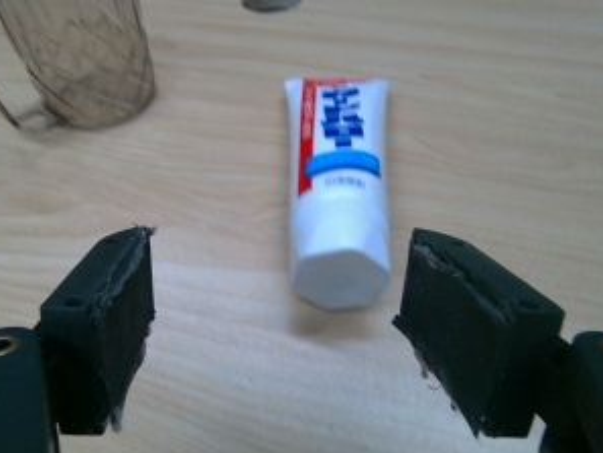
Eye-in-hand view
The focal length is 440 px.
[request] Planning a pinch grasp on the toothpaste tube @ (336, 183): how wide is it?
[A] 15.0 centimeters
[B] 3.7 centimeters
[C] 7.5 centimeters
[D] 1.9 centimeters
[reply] B
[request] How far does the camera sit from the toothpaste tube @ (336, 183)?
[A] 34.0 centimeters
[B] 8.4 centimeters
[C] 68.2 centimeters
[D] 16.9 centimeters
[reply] D
